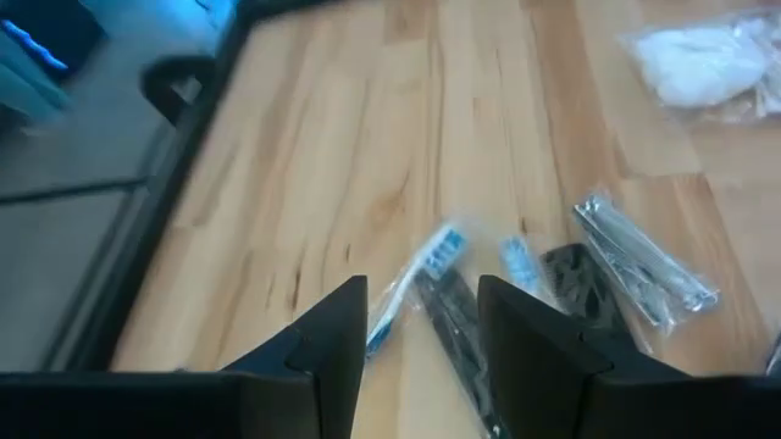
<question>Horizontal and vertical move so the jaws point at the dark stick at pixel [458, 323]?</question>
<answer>0.027 metres to the right; 0.075 metres down.</answer>
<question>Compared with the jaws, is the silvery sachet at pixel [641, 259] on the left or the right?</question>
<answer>Right.</answer>
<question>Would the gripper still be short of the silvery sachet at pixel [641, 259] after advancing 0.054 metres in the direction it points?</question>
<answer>Yes.</answer>
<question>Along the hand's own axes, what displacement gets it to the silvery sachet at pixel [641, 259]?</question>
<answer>0.121 metres to the right; 0.033 metres down; 0.093 metres forward.</answer>
